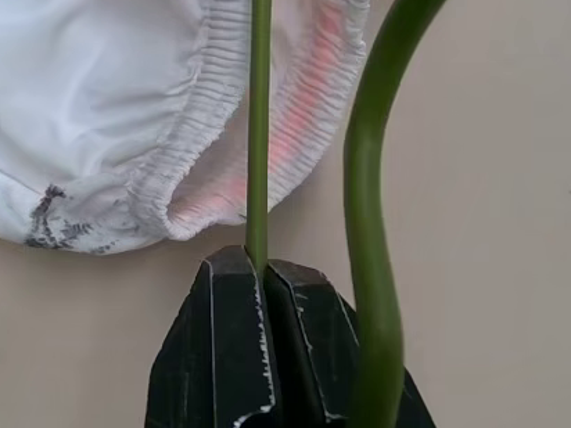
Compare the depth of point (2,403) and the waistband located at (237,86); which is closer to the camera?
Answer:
The waistband located at (237,86)
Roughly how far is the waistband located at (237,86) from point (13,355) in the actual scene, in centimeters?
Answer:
12.1 centimeters
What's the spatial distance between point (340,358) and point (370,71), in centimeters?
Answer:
3.2 centimeters
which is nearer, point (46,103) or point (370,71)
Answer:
Point (370,71)
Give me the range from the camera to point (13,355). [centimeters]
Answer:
17.5 centimeters
